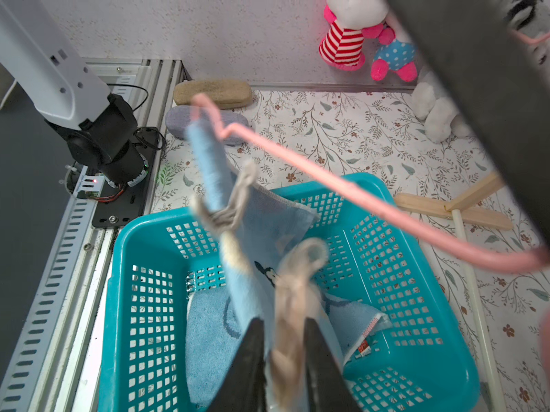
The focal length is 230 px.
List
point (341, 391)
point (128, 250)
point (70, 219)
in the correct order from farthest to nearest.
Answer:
point (70, 219) > point (128, 250) > point (341, 391)

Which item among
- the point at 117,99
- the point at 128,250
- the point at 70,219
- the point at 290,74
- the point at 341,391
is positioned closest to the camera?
the point at 341,391

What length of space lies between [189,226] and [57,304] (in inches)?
8.76

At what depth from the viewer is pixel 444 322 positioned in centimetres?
25.0

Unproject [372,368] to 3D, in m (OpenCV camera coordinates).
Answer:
(0.134, 0.206, 0.312)

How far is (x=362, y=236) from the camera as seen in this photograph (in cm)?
36.1

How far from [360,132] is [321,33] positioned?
0.25 metres

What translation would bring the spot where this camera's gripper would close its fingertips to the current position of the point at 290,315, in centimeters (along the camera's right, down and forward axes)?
(0.2, -0.6, 0.2)

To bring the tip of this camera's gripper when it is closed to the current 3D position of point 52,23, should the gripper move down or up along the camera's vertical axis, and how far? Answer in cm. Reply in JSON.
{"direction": "up", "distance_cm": 21.1}

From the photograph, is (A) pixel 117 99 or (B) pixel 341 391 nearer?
(B) pixel 341 391

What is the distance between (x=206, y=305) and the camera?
1.057 feet

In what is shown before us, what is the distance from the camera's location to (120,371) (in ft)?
0.74

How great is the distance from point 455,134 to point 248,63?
20.66 inches

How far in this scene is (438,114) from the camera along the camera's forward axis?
0.48 meters

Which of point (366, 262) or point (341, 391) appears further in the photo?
point (366, 262)

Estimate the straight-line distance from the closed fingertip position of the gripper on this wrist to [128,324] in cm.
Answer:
22.8

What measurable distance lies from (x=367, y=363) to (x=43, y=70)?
48.7cm

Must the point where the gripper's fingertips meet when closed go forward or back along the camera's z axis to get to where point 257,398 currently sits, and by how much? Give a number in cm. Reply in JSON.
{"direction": "back", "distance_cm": 3.8}

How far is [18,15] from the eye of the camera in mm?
201

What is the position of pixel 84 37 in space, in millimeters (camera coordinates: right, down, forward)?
(-432, -357, 534)

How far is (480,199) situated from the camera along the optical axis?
0.37 metres

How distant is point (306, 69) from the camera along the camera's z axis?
609 millimetres

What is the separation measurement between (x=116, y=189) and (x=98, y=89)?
6.96 inches

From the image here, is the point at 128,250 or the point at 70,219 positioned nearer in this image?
the point at 128,250

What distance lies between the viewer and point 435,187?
17.83 inches

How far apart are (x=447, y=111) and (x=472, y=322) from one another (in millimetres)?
376

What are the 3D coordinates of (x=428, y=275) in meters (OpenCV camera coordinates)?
(0.185, 0.077, 0.270)
